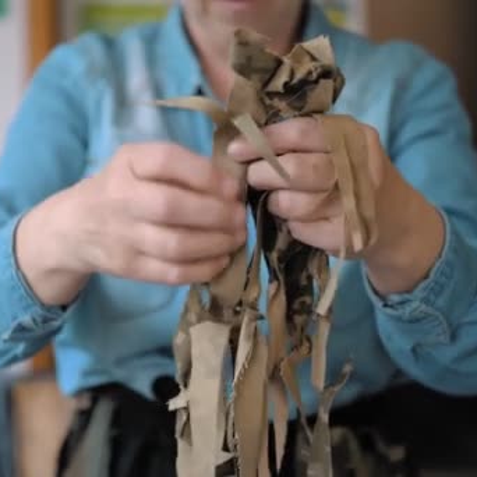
Question: Depth estimate for the surface at 87,407, please. Roughly is fine. Use a full sentence.
Answer: The camera is separated from the surface at 87,407 by 1415 millimeters.

Question: The surface at 285,170 is how far from the denim shirt sleeve @ 472,255? Roughly is fine. Use a full sentence.
Answer: The denim shirt sleeve @ 472,255 and the surface at 285,170 sit about 285 millimeters from each other.

Question: Which one is closer to the lens, the denim shirt sleeve @ 472,255 or the surface at 285,170, in this image? Use a full sentence.
Answer: Looking at the denim shirt sleeve @ 472,255 and the surface at 285,170, the camera sits closer to the surface at 285,170.

Question: Need depth of the surface at 135,159 from the camera. Roughly is fine. Use a full sentence.
Answer: The depth of the surface at 135,159 is 1075 millimeters.

Question: depth from camera for the surface at 205,184
Roughly is fine. Use a full sentence.
Answer: The surface at 205,184 sits 1055 millimeters from the camera.

